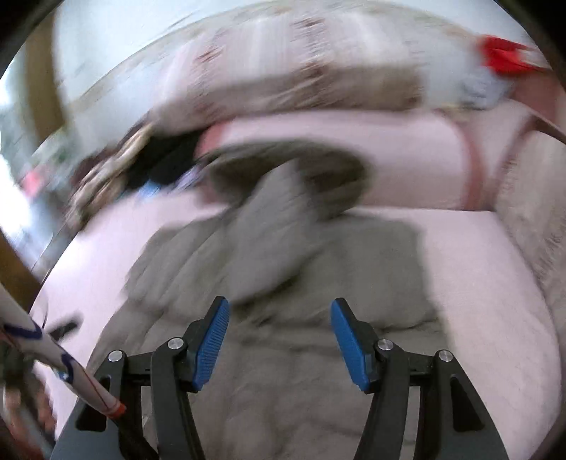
Q: Please verify whether the lens is less than 200 millimetres from the spot at (223,179).
A: no
Q: Please verify whether the lens is less than 700 millimetres from the spot at (325,290).
A: yes
Q: Please verify whether the lens is less than 320 millimetres from the spot at (167,178).
A: no
Q: Please verify whether the lens is less than 100 millimetres from the spot at (405,332).
A: no
Q: Please verify whether the lens is less than 200 millimetres from the spot at (283,130).
A: no
Q: Please verify whether the lens is less than 200 millimetres from the spot at (107,302).
A: no
Q: How far is the spot at (283,130) to the spot at (167,178)?
A: 384 millimetres
Q: what depth is the spot at (457,302) at
A: 249 millimetres
